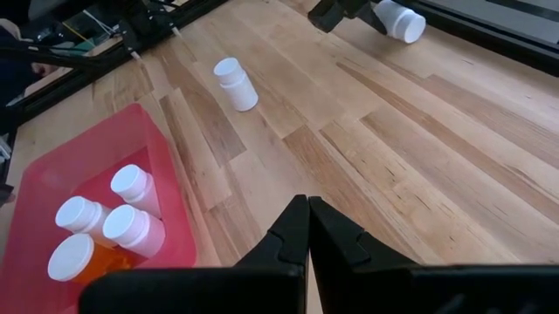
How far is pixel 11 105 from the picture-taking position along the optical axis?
0.628 metres

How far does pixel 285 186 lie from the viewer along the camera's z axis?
326 mm

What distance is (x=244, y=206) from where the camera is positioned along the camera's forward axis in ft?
1.075

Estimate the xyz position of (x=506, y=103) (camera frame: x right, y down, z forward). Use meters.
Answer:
(0.237, -0.058, 0.299)

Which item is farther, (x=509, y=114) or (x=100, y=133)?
(x=100, y=133)

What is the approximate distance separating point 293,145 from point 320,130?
0.039 metres

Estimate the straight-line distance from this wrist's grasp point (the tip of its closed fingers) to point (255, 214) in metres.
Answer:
0.217

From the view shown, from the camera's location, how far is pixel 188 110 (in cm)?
46.9

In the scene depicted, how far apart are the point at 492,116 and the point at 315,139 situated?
19.0 cm

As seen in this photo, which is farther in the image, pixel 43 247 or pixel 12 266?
pixel 43 247

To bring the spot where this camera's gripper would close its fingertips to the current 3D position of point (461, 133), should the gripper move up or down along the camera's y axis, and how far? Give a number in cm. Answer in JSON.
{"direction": "up", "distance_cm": 4.4}

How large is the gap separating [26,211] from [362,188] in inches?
16.22

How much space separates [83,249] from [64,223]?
45mm

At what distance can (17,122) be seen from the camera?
62.7 centimetres

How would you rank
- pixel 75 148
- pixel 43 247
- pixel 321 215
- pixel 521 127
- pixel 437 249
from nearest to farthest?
pixel 321 215
pixel 437 249
pixel 521 127
pixel 43 247
pixel 75 148

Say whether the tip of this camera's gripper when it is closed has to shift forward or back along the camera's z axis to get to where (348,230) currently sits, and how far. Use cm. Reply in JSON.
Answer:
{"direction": "back", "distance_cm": 3.5}

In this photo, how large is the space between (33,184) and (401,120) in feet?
1.607

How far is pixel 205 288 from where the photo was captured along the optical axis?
0.115ft

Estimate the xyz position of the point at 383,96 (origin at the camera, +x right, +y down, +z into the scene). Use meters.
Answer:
(0.125, -0.077, 0.357)

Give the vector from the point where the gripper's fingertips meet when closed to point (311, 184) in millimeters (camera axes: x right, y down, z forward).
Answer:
(20, 12, 207)

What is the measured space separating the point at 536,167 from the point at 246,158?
30.0cm

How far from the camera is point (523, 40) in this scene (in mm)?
320

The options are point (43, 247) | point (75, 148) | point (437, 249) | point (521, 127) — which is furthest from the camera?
point (75, 148)

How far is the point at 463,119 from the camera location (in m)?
0.304

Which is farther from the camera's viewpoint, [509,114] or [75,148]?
[75,148]

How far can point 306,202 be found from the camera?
0.319 ft

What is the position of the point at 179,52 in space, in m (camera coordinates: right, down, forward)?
(-0.222, -0.222, 0.598)
